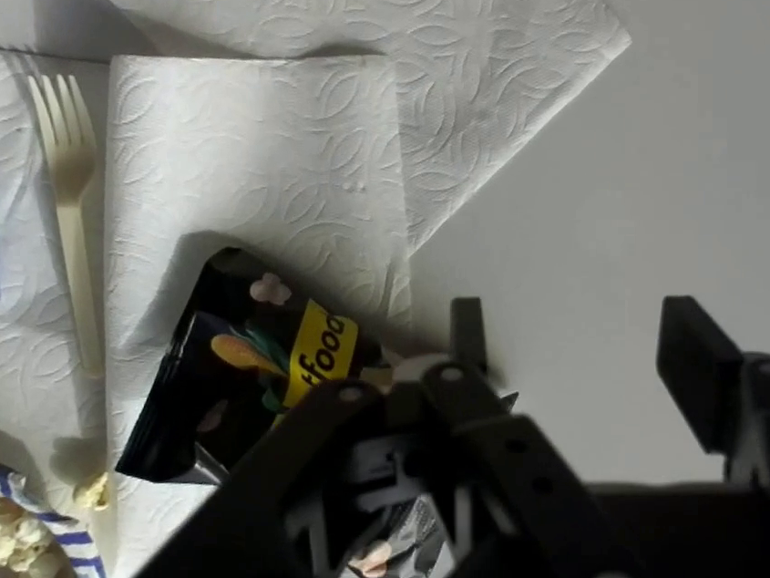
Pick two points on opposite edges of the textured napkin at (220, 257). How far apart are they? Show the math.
Physical span ≈ 14.7 cm
Endpoints: (106, 258), (406, 257)
Span in the image = √((406 − 106)² + (258 − 257)²) = 300 px
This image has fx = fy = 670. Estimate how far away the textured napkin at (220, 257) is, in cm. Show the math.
Distance from the camera = focal length × physical span / span in the image = 670 × 14.7 / 300 = 32.8 cm
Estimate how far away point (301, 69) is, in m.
0.344
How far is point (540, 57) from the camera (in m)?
0.354
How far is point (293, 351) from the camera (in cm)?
32.0
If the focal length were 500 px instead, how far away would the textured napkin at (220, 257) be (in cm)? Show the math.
Distance from the camera = focal length × physical span / span in the image = 500 × 14.7 / 300 = 24.5 cm
